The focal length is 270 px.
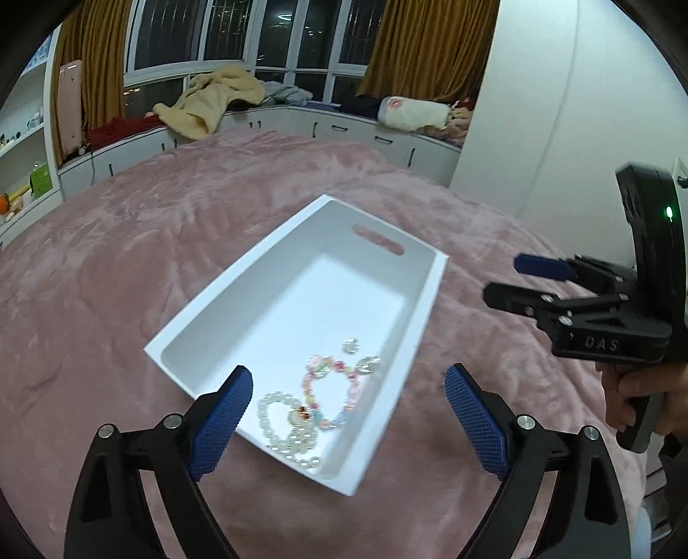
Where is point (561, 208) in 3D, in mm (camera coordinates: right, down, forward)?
(1073, -442, 939)

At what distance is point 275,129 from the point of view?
1.750 meters

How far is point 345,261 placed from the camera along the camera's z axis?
402mm

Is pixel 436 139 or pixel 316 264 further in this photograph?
pixel 436 139

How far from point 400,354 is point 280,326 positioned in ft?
0.535

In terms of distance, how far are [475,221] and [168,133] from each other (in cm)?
162.1

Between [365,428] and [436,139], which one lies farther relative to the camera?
[436,139]

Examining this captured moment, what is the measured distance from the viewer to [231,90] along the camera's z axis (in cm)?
132.8

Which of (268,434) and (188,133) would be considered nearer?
(268,434)

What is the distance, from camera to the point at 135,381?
8.51 inches

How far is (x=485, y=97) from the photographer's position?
0.834 m

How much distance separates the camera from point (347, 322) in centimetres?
34.1

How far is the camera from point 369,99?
1.597 m

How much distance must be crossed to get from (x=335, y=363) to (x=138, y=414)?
9.40 inches

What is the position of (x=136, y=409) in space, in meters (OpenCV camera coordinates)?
(-0.228, 0.122, 0.197)

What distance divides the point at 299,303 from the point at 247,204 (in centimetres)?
23.8

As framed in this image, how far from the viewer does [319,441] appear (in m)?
0.239
